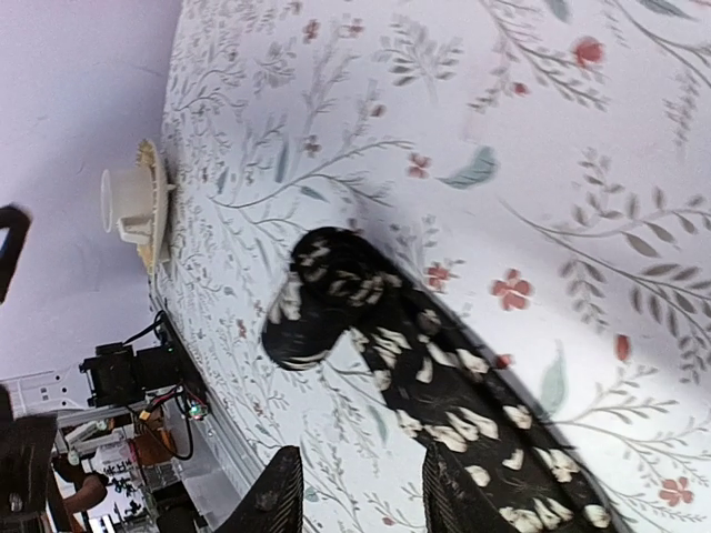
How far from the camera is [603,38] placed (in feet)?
0.310

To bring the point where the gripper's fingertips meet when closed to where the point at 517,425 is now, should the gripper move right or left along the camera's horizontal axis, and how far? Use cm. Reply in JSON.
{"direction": "right", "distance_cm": 6.3}

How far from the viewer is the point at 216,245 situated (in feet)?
1.169

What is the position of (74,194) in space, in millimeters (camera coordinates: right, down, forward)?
(-474, -116, 509)

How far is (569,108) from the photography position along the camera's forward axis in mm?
110

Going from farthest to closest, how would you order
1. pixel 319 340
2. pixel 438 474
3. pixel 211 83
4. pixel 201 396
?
pixel 201 396
pixel 211 83
pixel 319 340
pixel 438 474

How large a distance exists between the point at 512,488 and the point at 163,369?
19.66 inches

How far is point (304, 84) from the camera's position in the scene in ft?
0.727

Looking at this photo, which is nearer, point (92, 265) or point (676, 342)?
point (676, 342)

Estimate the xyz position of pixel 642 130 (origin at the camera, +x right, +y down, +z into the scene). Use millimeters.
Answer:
(91, -43, 92)

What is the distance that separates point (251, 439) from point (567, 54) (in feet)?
1.317

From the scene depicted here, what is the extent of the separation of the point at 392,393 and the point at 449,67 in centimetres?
15.3

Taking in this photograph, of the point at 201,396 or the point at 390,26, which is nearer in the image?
the point at 390,26

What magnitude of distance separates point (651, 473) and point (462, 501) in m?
0.096

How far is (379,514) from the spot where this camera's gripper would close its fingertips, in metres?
0.164

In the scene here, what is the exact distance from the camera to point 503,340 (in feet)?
0.464

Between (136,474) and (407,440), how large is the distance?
0.815 meters

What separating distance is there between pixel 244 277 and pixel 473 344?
21.7cm

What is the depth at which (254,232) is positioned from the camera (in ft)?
0.944

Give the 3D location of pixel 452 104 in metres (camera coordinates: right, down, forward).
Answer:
(0.040, -0.067, 0.146)

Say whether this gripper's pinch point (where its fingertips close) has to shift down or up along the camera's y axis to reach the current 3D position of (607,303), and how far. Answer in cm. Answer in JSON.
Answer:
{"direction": "up", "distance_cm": 3.9}

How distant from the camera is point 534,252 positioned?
128 mm

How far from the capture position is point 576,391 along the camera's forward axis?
0.390 feet

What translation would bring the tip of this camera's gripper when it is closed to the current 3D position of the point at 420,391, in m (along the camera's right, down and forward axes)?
(0.027, 0.005, 0.069)

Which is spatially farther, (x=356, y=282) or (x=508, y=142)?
(x=356, y=282)

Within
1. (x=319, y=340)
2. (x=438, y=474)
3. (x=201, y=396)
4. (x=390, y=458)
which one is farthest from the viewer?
(x=201, y=396)

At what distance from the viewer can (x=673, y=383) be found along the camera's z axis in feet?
0.297
